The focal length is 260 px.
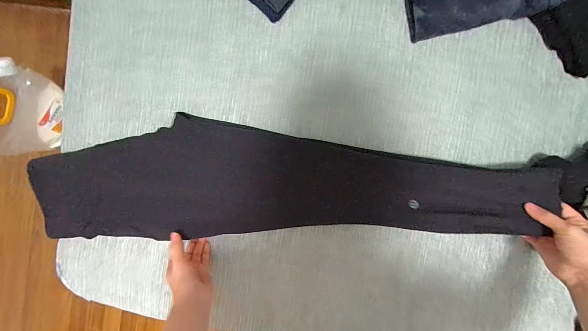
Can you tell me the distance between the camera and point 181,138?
461mm

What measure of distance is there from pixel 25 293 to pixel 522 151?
1.703 metres

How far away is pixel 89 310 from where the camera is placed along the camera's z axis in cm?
97.1

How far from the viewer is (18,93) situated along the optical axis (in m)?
0.768

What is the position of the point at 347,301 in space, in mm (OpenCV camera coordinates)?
(97, 246, 462)

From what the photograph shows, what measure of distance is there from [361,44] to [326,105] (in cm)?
12.3

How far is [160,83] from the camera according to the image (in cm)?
47.6

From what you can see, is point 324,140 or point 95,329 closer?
point 324,140

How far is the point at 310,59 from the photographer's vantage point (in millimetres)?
457

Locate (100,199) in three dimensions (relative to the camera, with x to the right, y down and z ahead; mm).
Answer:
(-365, 64, 481)

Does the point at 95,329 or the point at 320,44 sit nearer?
the point at 320,44

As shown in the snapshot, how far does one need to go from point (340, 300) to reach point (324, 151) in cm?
27.2

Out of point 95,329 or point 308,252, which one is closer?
point 308,252

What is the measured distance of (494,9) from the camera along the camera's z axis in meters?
0.409

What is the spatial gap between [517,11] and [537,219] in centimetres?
33.0

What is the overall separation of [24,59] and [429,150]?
146.4 cm

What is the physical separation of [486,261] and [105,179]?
0.710 meters

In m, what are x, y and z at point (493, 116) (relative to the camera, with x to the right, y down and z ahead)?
(0.346, -0.085, 0.442)

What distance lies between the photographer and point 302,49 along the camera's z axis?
0.457 metres

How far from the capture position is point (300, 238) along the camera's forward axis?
46.7cm

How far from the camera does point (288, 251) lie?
1.530 feet
